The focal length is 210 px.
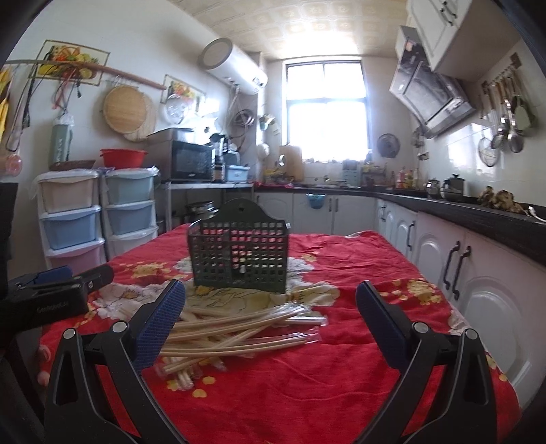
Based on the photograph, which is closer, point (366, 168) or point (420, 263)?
point (420, 263)

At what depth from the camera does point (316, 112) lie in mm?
2462

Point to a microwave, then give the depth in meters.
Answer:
(191,160), 1.295 meters

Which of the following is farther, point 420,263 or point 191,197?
point 191,197

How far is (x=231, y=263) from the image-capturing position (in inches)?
13.94

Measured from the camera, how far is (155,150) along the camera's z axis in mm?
1179

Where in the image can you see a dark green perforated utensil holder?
(241,256)

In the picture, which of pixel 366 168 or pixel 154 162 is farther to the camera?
pixel 366 168

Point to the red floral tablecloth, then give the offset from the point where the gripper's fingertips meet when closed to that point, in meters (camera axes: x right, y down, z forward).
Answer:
(307, 376), offset (0.036, 0.118, 0.042)

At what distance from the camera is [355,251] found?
1.810ft

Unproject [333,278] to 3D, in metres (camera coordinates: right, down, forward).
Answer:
(0.127, 0.109, 0.401)

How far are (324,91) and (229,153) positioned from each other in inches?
64.07

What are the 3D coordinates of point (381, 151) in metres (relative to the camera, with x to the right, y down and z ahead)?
(1.315, -0.866, 2.138)

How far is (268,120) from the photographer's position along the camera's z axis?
243.8 cm

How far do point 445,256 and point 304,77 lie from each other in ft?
9.852

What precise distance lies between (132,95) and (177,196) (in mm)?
940

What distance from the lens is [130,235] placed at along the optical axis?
0.929 metres

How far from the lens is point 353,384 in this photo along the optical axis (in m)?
0.151

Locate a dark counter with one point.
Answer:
(481, 219)

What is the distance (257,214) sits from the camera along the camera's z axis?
16.00 inches

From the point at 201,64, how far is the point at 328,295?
2.277 m
